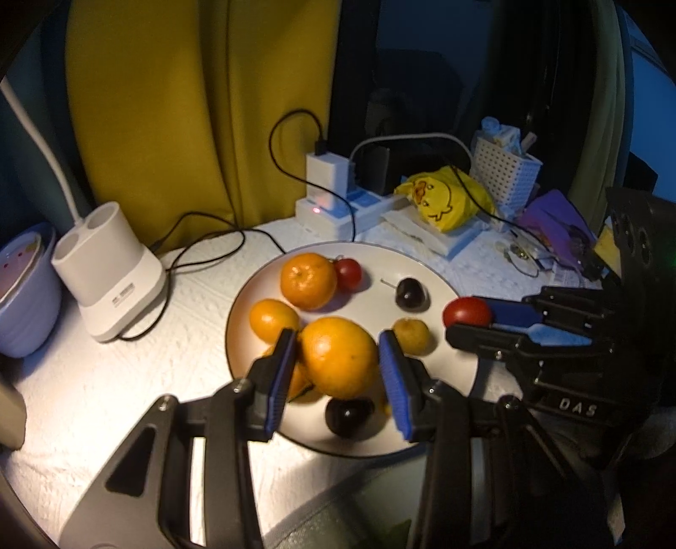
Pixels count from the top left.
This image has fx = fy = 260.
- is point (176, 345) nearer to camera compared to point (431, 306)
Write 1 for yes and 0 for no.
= 1
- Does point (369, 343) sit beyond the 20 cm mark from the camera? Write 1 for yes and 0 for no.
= 0
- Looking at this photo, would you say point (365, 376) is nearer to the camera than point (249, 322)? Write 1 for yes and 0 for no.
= 1
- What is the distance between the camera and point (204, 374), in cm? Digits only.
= 15.9
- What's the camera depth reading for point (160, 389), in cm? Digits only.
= 14.2
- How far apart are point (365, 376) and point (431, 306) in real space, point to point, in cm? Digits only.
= 11.8
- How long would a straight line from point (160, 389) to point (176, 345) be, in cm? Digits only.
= 4.0
